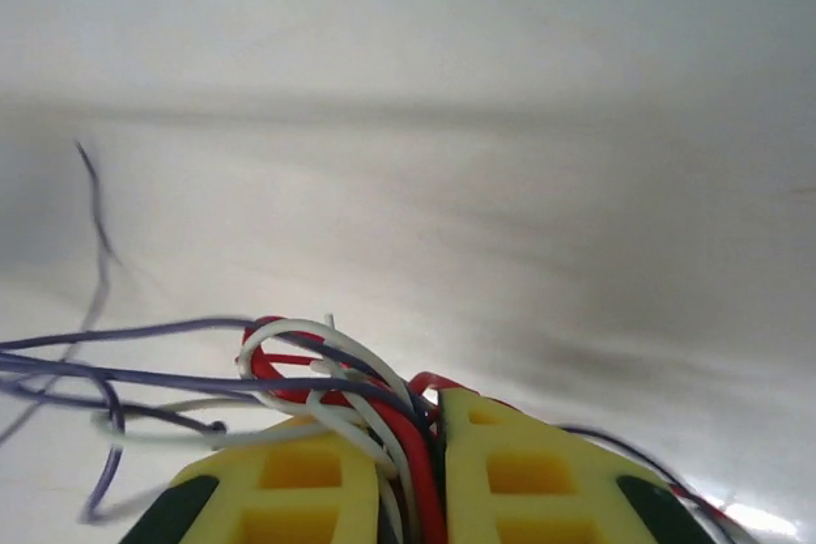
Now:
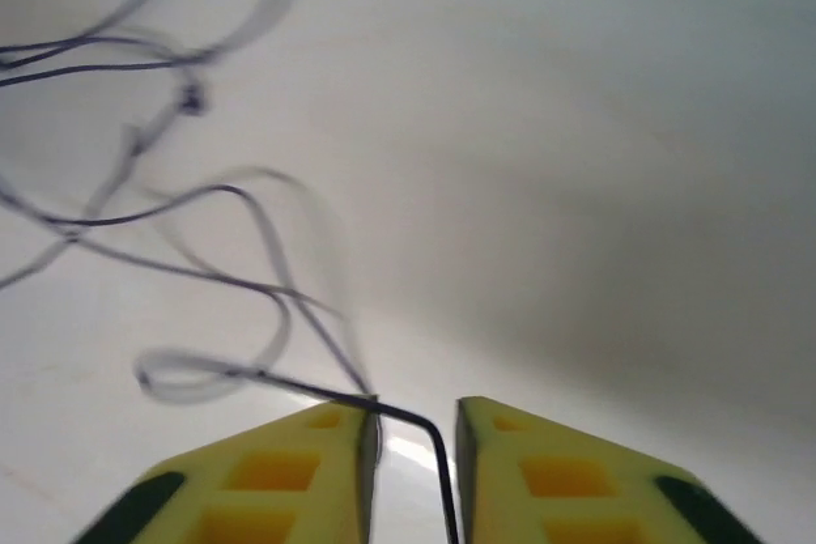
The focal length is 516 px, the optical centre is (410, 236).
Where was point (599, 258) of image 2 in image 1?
[566, 146]
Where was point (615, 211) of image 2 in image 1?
[571, 97]
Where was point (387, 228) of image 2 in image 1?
[365, 171]
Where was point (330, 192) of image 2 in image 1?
[306, 152]
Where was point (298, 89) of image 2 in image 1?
[257, 64]
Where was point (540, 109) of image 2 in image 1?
[480, 20]
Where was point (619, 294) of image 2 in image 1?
[592, 176]
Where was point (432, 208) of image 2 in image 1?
[401, 141]
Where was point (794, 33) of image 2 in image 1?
out of view
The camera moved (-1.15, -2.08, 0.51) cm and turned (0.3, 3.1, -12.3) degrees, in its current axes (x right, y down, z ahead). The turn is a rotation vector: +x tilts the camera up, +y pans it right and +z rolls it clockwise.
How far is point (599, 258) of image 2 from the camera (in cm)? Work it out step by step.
Match in image 1: (566, 146)
Lens distortion: small
Corrected for the turn = (566, 146) rotated by (-0.3, -3.1, 12.3) degrees = (551, 182)
Disparity in y = 182 − 258 = -76 px
Pixels from centre = 182 − 236 = -54 px
Depth = (focal length × move down − pixels from centre × move ahead) ÷ disparity = (516 × (-2.08) − (-54) × 0.51) ÷ (-76) = (-1073.28 − (-27.54)) ÷ (-76) = -1045.74 ÷ (-76) = 13.8 cm
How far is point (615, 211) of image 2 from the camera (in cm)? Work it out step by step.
Match in image 1: (571, 97)
Lens distortion: small
Corrected for the turn = (571, 97) rotated by (-0.3, -3.1, 12.3) degrees = (566, 136)
Disparity in y = 136 − 211 = -75 px
Pixels from centre = 136 − 236 = -100 px
Depth = (focal length × move down − pixels from centre × move ahead) ÷ disparity = (516 × (-2.08) − (-100) × 0.51) ÷ (-75) = (-1073.28 − (-51)) ÷ (-75) = -1022.28 ÷ (-75) = 13.6 cm
